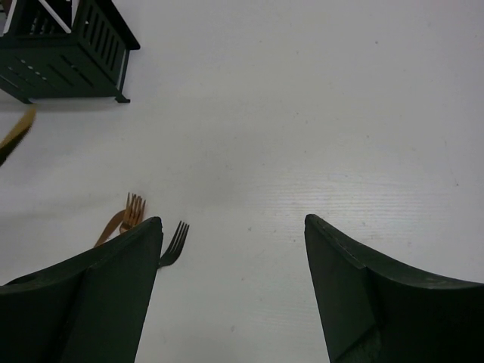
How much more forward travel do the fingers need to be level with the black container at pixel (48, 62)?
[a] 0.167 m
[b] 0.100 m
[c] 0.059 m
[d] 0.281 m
[d]
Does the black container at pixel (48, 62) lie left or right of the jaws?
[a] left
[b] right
[a]
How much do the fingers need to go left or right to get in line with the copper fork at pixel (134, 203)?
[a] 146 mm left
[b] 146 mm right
[a]
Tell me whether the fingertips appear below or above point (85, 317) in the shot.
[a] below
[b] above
[b]
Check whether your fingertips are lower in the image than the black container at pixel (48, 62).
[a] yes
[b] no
[a]
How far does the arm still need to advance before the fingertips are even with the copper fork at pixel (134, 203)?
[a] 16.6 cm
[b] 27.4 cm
[a]
